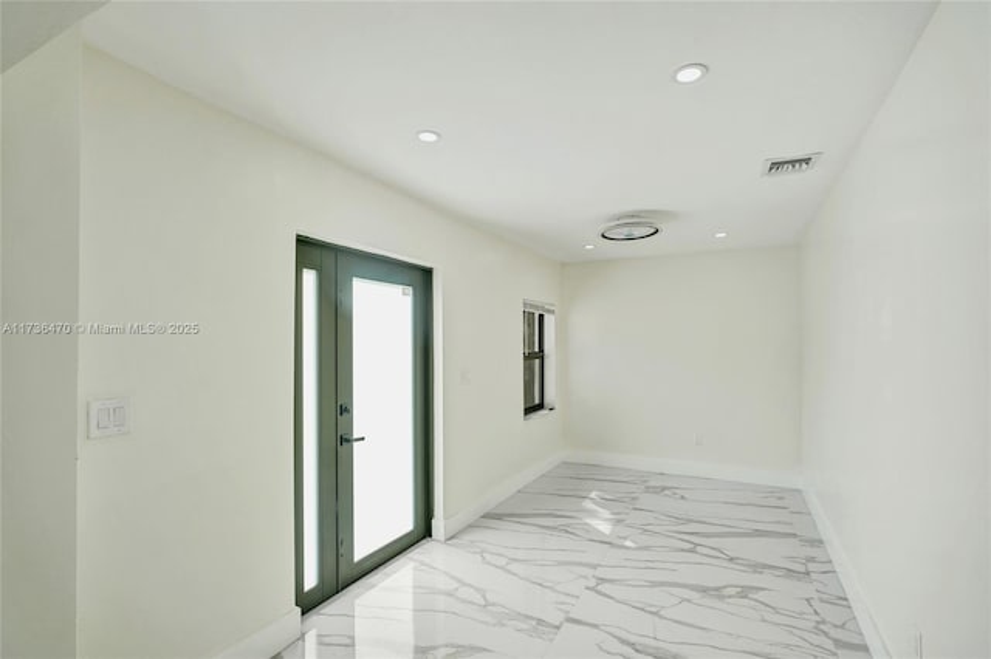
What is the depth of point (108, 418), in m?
1.688
